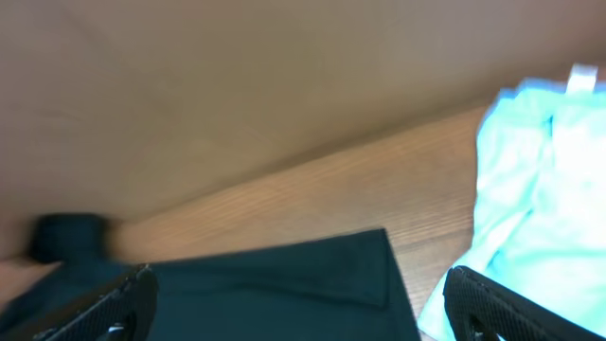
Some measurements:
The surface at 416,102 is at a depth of 42.0cm.
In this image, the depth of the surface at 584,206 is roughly 29.4cm.
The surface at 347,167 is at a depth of 43.2cm.
